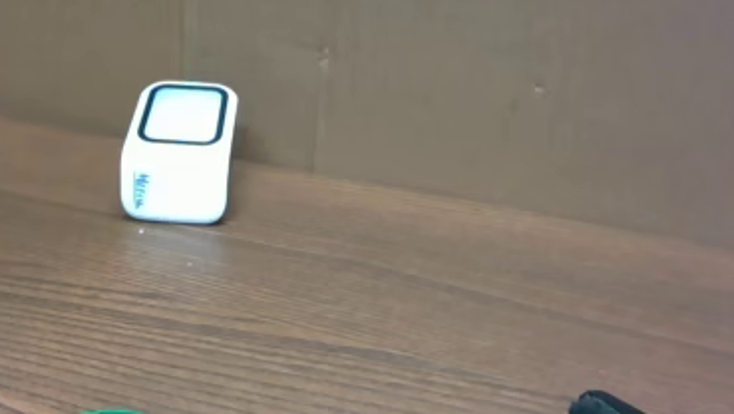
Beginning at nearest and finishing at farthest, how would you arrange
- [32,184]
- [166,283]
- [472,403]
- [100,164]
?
[472,403]
[166,283]
[32,184]
[100,164]

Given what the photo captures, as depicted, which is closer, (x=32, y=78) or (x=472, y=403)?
(x=472, y=403)

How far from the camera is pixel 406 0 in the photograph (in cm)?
57.6

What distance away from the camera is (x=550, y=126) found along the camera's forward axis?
1.961 feet

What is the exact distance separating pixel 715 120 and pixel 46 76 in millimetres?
656

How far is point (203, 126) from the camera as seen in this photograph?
1.759 ft

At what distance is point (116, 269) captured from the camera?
0.455m

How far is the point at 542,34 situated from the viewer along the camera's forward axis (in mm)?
568

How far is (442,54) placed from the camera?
0.589m

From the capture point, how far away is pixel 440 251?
1.774ft

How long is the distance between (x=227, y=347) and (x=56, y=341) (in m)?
0.106

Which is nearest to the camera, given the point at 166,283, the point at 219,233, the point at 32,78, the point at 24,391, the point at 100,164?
the point at 24,391

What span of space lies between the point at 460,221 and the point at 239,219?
7.72 inches

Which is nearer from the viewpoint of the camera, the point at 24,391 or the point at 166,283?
the point at 24,391

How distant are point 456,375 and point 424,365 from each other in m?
0.019

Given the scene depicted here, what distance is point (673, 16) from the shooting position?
545 mm

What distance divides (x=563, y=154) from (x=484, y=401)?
28.9cm

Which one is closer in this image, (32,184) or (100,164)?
(32,184)

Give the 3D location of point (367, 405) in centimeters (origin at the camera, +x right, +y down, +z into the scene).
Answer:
(-0.1, 11.1, 37.1)

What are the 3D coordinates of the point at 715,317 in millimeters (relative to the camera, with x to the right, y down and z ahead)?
(243, 78, 506)

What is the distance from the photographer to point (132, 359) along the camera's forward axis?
1.224 ft

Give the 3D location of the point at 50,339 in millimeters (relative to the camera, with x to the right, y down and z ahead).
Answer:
(-195, 83, 376)

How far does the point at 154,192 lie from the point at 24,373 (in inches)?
7.77
